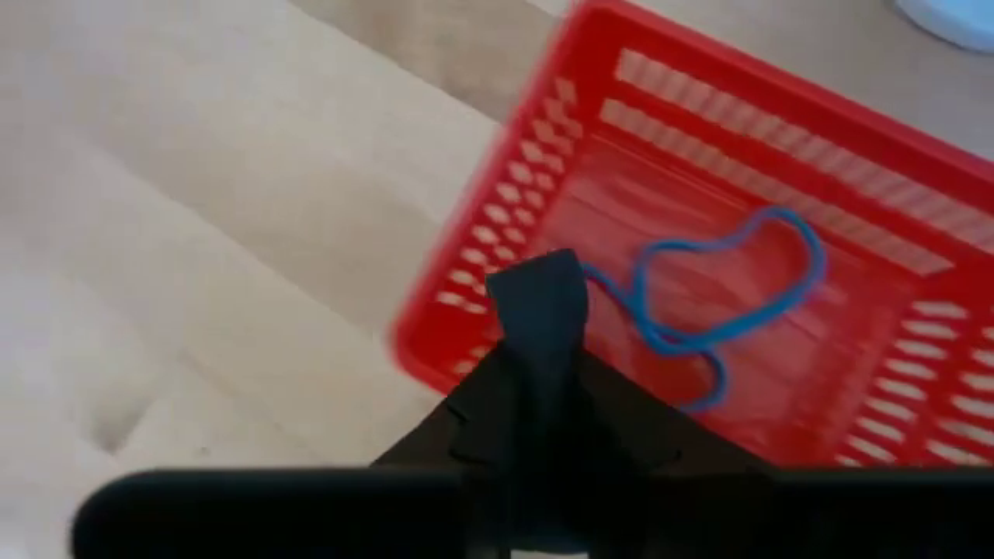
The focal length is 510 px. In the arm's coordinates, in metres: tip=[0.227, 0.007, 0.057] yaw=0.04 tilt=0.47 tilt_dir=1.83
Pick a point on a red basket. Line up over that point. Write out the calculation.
Red basket: pixel (465, 311)
Where the gripper would land: (547, 349)
Error right in the picture ≈ -0.025 m
Error up in the picture ≈ 0.012 m
Picture right, in the arm's axes = (cos(yaw), sin(yaw)) = (cos(0.04), sin(0.04)) = (0.999, 0.040)
Picture up, in the arm's axes = (-sin(yaw), cos(yaw)) = (-0.040, 0.999)
Move = error right × picture right + error up × picture up = -0.025 × (0.999, 0.040) + 0.012 × (-0.040, 0.999) = (-0.025, 0.011) m
Target = tip + move = (0.227, 0.007) + (-0.025, 0.011) = (0.202, 0.018) m
Distance to move = √((-0.025)² + 0.011²) = 0.027 m
Lined up to begin with (within 0.02 m)? 0.027 ≥ 0.02, so no
